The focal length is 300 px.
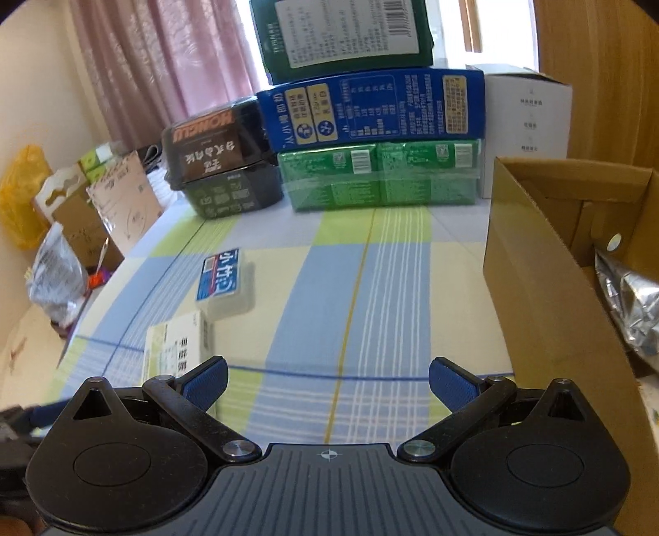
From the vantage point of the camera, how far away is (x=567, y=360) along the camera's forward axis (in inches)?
4.83

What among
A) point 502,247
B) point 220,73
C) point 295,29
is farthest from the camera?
point 220,73

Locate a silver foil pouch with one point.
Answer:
(630, 297)

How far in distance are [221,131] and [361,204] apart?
226mm

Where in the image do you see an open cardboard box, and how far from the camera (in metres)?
[535, 264], 0.162 metres

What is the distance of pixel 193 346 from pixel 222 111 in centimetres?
31.7

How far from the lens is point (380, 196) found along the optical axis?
1.314ft

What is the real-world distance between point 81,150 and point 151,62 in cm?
74.3

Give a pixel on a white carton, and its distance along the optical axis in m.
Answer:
(529,120), 0.291 m

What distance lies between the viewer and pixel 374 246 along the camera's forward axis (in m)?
0.36

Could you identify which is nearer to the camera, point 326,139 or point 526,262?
point 526,262

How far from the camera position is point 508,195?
0.641ft

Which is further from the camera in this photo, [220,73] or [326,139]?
[220,73]

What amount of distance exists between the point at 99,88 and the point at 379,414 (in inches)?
80.99

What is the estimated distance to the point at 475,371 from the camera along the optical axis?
0.23 meters

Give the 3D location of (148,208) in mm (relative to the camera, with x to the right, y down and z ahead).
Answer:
(-800, -344, 1182)

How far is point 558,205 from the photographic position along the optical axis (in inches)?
8.64

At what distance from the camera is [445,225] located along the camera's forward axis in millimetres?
365

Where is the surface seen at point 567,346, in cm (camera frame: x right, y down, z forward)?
(12.5, 3.2, 12.4)

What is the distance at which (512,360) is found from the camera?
0.709 ft
